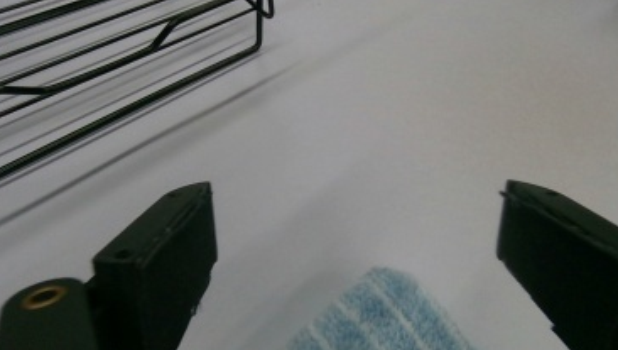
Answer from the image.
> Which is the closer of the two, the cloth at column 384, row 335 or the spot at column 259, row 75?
cloth at column 384, row 335
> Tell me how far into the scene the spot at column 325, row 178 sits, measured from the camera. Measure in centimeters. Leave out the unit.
19.6
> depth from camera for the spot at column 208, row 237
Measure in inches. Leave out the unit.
3.7
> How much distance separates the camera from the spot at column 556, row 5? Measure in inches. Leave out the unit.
12.2
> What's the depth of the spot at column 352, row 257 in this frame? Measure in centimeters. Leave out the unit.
17.3
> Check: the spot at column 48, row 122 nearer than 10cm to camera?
No.
